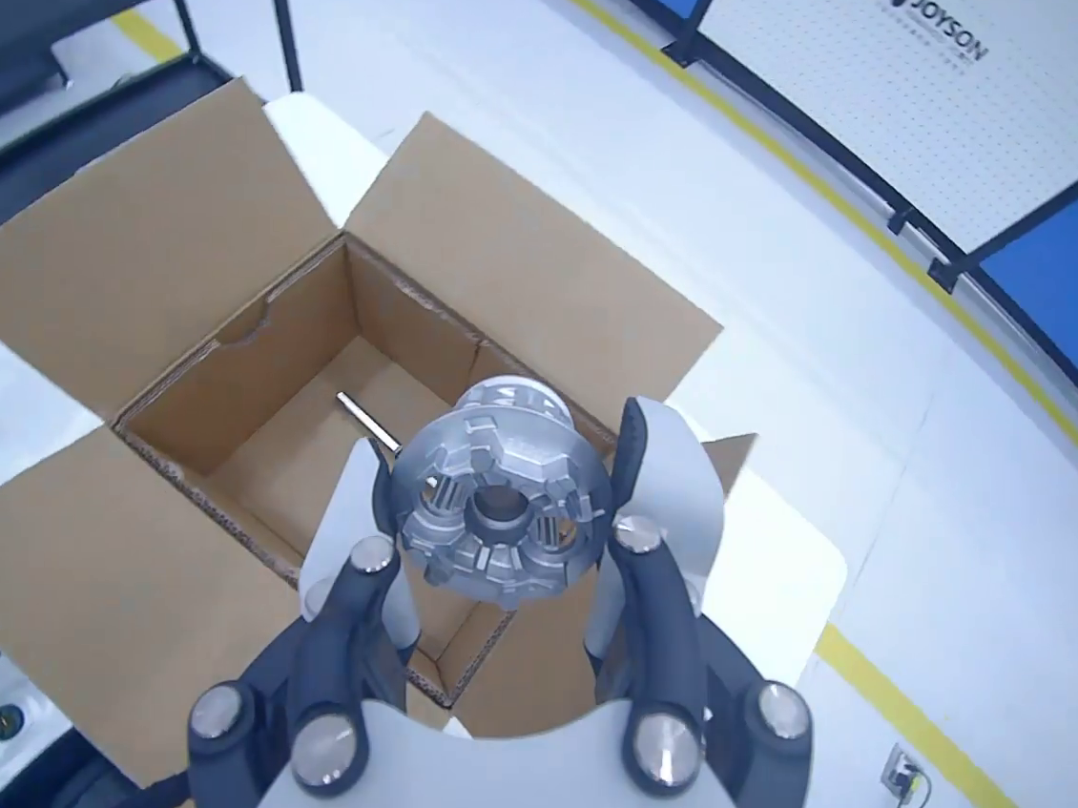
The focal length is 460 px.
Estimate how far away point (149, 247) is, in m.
0.29
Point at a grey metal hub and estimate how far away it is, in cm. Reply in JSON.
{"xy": [483, 504], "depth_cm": 12.1}
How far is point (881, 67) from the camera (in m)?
1.58
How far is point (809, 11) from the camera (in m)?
1.60
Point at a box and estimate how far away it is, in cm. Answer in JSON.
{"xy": [186, 287], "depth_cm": 31.3}
